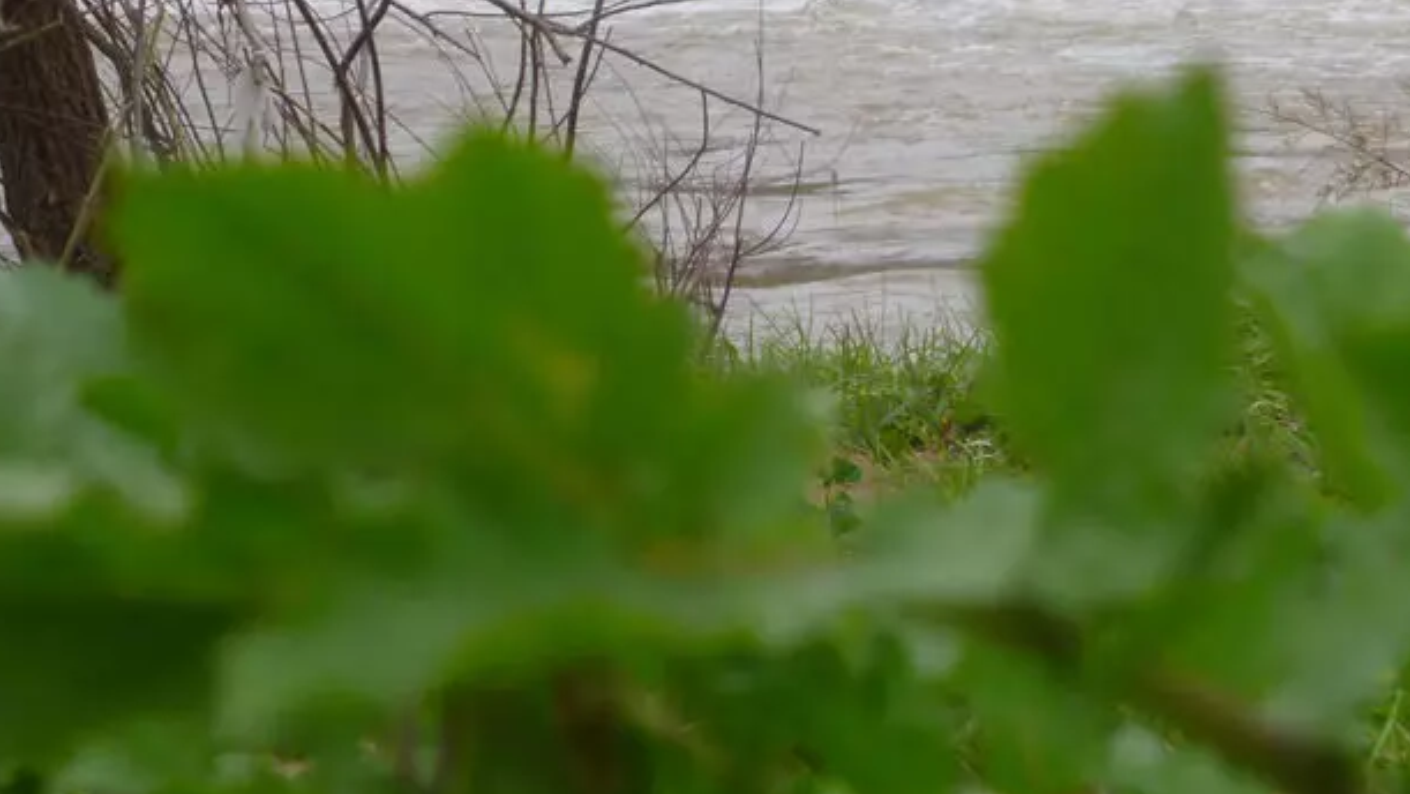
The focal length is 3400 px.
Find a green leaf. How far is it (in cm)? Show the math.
Position in the image: (453, 342)
Opposite edges: (114, 225), (813, 460)
Size in pixels = sqrt((813 - 114)^2 + (460 - 225)^2) = 737 px
Real size ≈ 7.0 cm
Depth = focal length * real size / size in pixels = 3400 * 7.0 / 737 = 32.3 cm
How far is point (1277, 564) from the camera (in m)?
0.324
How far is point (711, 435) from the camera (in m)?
0.323
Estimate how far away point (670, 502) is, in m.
0.323
